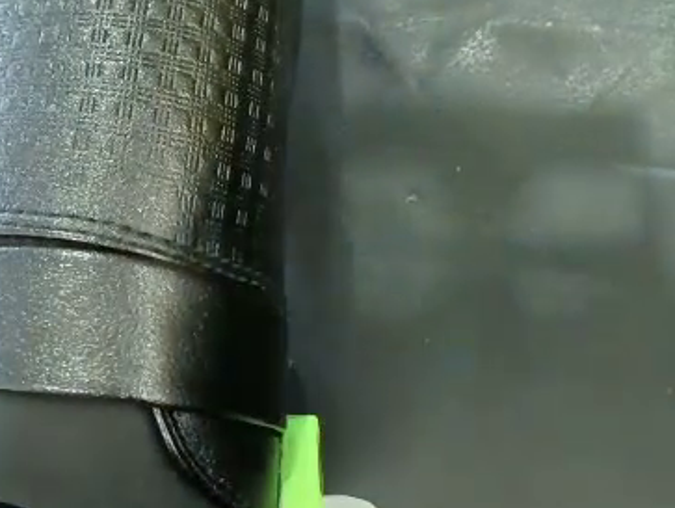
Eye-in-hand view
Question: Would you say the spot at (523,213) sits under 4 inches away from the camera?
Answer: No

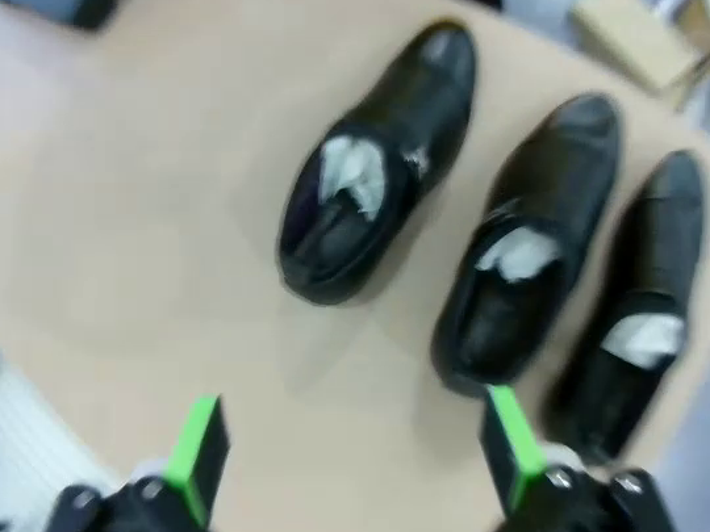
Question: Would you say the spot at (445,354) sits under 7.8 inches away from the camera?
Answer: No

